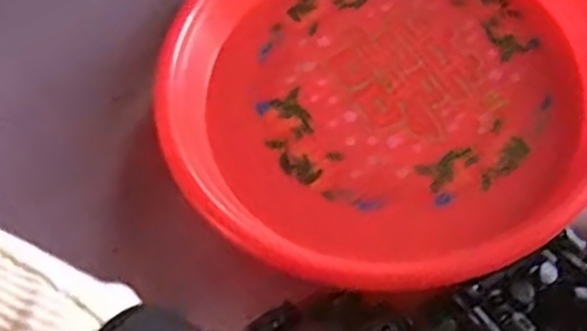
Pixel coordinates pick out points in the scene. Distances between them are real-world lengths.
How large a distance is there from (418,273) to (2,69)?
31.1 cm

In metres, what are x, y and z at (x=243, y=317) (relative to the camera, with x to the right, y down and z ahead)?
(-0.024, 0.075, 0.380)

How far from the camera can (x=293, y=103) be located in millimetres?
440

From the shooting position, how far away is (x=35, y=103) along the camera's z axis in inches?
19.47

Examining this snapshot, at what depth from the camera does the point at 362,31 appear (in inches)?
17.94

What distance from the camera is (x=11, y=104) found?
1.633ft

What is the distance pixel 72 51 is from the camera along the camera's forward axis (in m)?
0.506

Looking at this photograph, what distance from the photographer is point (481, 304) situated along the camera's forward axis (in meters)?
0.345

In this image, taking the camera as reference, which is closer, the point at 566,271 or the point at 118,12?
the point at 566,271

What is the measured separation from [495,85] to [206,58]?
17.1cm

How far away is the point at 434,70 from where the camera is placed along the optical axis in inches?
17.08

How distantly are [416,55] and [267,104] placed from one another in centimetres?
9.2

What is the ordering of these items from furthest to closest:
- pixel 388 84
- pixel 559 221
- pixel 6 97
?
1. pixel 6 97
2. pixel 388 84
3. pixel 559 221

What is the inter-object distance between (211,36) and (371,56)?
3.83 inches

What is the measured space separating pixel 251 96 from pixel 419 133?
0.334 ft

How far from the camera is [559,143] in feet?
1.289

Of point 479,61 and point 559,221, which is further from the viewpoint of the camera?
point 479,61

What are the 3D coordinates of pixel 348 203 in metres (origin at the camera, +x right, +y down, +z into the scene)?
(0.030, 0.020, 0.403)

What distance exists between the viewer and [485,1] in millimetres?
459

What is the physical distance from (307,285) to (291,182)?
0.209ft

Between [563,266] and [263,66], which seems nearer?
[563,266]

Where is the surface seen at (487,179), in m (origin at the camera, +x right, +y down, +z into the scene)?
(0.105, 0.008, 0.398)

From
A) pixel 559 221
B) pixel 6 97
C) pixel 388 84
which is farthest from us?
pixel 6 97
